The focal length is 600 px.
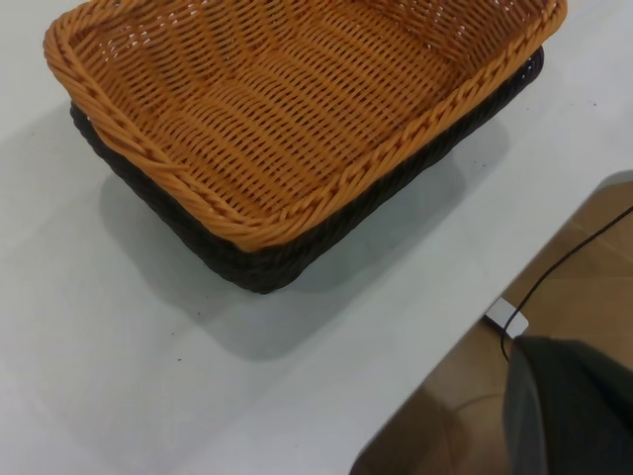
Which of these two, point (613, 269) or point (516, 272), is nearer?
point (516, 272)

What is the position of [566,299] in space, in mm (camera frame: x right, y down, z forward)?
(565, 128, 1420)

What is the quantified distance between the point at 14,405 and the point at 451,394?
1007mm

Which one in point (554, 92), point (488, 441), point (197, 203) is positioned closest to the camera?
point (197, 203)

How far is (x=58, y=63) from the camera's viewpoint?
34.2cm

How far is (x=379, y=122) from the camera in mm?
470

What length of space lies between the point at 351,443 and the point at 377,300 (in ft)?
0.36

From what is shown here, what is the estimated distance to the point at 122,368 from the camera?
1.380ft

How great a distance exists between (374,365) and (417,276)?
8.3cm

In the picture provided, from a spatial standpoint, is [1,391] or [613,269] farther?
[613,269]

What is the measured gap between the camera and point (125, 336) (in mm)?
433

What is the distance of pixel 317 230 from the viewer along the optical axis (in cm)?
35.5

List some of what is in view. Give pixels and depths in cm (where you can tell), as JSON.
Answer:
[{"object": "thin black cable", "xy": [589, 239]}, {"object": "small white clip", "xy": [506, 317], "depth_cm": 133.8}, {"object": "brown basket", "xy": [298, 99], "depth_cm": 47.4}, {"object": "black basket", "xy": [258, 261], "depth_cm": 35.0}]

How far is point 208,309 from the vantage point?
44.9 cm

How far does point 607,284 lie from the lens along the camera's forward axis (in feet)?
4.75

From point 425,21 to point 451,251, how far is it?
0.637 ft

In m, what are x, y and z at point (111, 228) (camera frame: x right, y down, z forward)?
(-0.166, -0.013, 0.478)

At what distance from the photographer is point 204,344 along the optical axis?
434 millimetres
